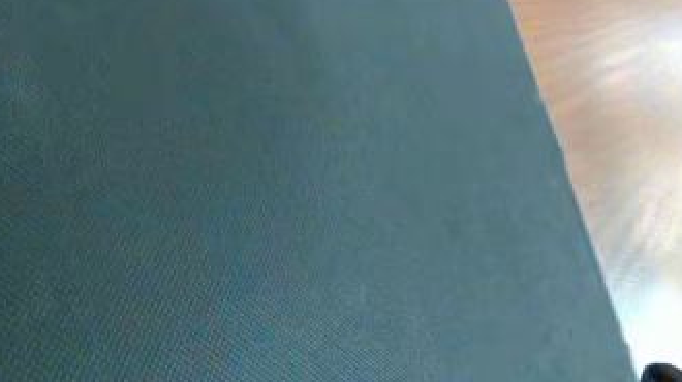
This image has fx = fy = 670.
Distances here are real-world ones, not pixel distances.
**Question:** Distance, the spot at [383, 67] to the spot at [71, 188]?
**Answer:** 4.2 inches

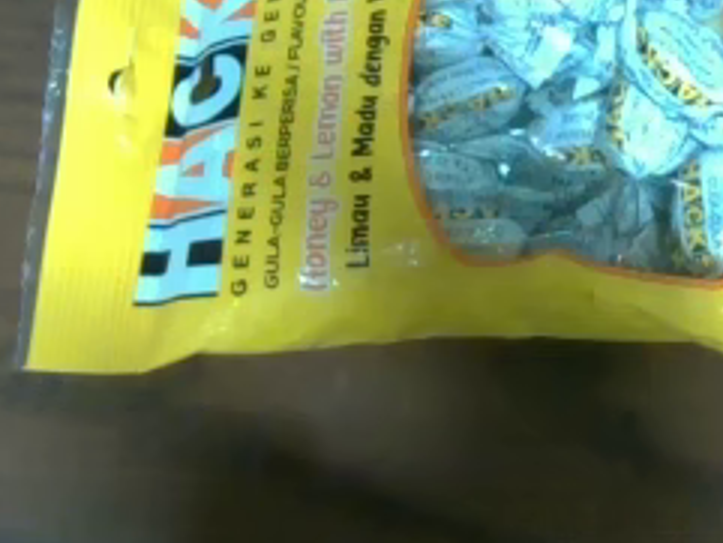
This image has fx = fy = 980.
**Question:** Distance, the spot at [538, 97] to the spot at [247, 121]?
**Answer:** 2.3 inches

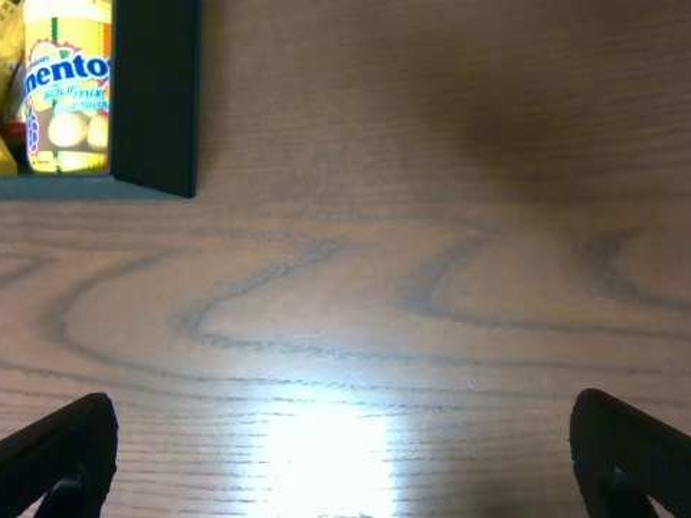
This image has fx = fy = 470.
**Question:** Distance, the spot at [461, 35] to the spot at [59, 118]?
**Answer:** 8.5 inches

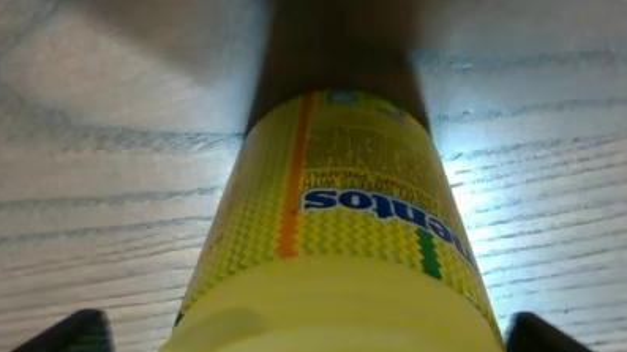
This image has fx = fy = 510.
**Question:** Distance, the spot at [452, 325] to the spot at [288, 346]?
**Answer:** 0.9 inches

